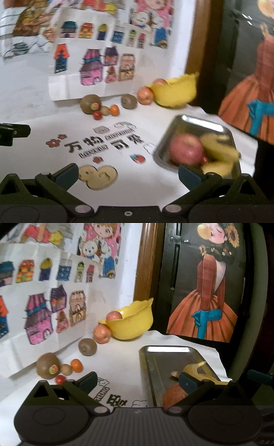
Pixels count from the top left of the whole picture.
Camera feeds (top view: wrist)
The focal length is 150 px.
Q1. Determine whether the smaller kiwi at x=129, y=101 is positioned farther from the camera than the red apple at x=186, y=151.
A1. Yep

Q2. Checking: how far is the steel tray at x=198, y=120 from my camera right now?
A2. 51 centimeters

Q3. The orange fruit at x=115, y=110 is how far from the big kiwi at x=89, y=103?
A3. 8 centimeters

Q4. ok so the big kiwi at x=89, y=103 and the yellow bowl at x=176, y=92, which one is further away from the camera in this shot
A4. The yellow bowl

